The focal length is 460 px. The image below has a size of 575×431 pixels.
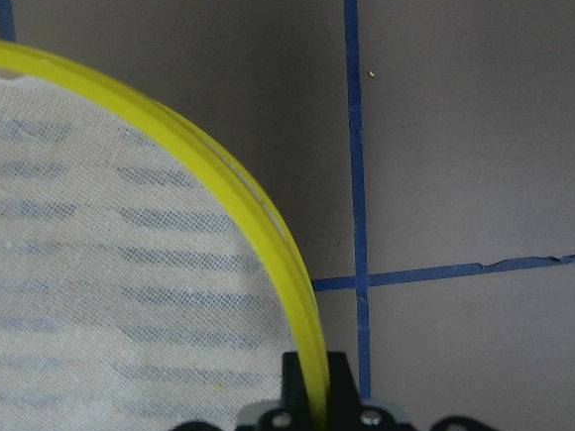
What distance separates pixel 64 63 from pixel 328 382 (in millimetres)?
114

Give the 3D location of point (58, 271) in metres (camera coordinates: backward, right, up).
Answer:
(-0.158, -0.079, -0.020)

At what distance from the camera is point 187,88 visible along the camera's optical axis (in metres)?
0.322

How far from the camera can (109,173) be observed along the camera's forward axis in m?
0.151

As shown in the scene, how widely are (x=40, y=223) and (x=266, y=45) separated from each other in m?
0.224

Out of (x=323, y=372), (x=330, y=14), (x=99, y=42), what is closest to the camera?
(x=323, y=372)

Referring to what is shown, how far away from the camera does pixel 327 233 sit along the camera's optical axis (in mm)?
355

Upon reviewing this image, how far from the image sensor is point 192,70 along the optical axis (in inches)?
12.65

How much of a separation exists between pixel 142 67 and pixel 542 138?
0.316m

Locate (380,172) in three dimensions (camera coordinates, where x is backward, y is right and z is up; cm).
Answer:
(-35.7, 7.1, 3.3)

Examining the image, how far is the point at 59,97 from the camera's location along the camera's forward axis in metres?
0.143

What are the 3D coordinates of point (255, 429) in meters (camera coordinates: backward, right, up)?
(-0.112, -0.008, -0.052)

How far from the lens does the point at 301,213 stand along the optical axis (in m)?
0.349

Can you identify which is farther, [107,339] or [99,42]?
[99,42]

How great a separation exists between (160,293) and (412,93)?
268 millimetres

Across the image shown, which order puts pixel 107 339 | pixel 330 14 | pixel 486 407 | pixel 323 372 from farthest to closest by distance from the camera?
pixel 486 407
pixel 330 14
pixel 107 339
pixel 323 372

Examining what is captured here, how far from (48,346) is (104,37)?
22.4 centimetres

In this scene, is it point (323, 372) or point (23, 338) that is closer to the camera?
point (323, 372)

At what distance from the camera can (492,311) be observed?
1.283 ft

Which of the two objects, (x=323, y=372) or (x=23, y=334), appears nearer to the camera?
(x=323, y=372)

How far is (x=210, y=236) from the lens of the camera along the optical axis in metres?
0.153

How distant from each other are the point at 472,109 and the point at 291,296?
29.4 cm

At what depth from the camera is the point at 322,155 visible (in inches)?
13.65
